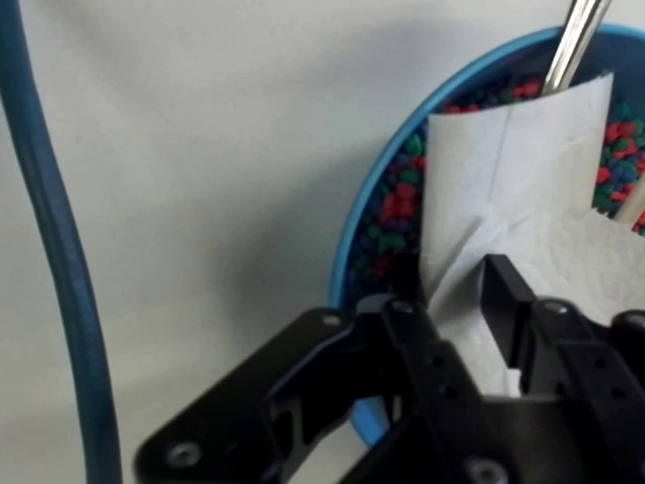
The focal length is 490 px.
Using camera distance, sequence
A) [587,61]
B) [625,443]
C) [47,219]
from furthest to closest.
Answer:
[587,61] > [47,219] > [625,443]

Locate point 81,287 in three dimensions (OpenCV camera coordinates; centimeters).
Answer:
(-6.4, 1.2, 13.7)

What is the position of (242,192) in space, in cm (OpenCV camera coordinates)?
(-3.1, -1.9, 19.4)

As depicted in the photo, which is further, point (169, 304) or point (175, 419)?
point (169, 304)

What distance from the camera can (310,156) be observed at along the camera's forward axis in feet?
0.646

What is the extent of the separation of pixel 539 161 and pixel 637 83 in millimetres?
55

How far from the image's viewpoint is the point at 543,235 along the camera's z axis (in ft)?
0.537

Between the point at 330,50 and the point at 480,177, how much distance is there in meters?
0.080

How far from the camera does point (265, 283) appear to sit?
207 mm

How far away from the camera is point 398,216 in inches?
6.84

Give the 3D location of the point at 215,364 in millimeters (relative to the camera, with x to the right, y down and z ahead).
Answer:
(-45, 51, 212)

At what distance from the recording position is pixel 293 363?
0.104m

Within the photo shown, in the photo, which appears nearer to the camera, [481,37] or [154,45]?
[154,45]

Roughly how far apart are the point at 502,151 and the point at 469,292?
4.7cm

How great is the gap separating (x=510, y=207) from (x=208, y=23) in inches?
4.71

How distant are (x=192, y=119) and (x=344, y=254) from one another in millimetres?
81

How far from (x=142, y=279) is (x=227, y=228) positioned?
0.037 m

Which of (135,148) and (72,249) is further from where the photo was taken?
(135,148)

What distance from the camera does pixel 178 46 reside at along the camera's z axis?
173 mm

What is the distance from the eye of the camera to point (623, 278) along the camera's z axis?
0.161 meters

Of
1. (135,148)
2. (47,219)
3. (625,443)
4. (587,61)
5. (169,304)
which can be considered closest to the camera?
(625,443)

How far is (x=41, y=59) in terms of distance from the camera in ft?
0.539

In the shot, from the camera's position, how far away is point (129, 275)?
0.192 metres
